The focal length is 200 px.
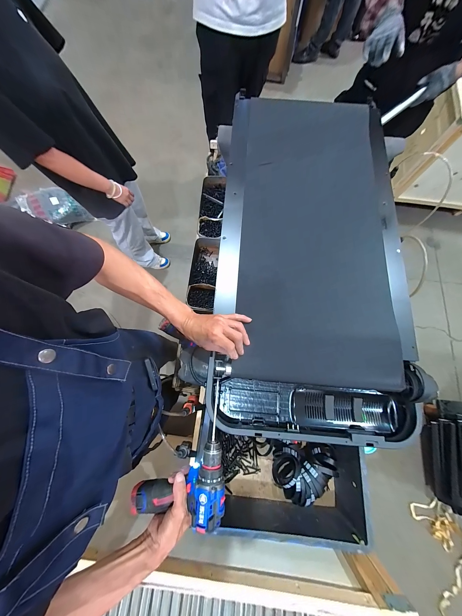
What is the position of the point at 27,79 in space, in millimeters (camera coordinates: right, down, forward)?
(-517, -581, 509)

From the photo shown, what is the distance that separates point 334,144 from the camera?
1.966ft

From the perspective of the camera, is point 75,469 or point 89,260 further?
point 89,260

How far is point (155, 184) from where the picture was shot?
5.281ft

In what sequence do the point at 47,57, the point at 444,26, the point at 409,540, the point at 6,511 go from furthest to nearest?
the point at 409,540, the point at 444,26, the point at 47,57, the point at 6,511

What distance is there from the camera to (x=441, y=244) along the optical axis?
1.51 meters

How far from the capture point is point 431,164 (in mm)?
1286

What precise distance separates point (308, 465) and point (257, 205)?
2.741 feet

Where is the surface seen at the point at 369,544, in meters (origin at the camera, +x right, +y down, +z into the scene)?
(0.348, 0.594, 0.503)

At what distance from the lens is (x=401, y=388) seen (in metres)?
0.45

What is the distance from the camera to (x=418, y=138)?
4.385ft

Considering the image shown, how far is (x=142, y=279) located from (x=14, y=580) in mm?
371

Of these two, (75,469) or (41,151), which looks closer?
(75,469)

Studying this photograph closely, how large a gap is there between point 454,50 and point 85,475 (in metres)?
1.64

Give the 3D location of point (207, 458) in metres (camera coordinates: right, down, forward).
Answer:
(-0.046, 0.303, 0.403)

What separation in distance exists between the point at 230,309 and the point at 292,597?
63.0cm

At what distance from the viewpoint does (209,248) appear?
0.91 metres

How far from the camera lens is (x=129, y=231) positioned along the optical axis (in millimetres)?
1103

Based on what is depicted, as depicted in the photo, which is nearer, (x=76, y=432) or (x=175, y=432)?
(x=76, y=432)

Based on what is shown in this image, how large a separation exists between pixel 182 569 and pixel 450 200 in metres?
2.51

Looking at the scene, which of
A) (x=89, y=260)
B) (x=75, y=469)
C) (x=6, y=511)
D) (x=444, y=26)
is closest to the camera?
(x=6, y=511)

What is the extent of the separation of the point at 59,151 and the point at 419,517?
2.35 metres

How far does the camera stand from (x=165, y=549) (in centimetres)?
35.7
